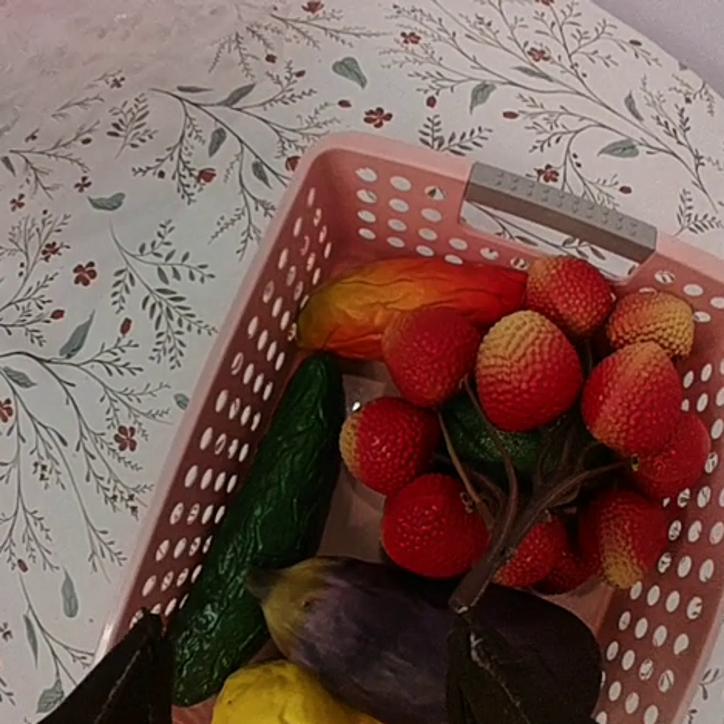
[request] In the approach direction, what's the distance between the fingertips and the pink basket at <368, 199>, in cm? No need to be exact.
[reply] The pink basket at <368, 199>: 16 cm.
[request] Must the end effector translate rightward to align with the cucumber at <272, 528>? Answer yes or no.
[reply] no
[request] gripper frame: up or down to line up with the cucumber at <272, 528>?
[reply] The gripper should go down.
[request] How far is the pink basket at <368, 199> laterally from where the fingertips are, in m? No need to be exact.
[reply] Close to 0.03 m to the right.
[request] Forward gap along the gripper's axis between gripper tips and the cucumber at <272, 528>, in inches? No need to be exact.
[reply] It's 4 in.
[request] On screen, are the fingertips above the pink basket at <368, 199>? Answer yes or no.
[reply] No.
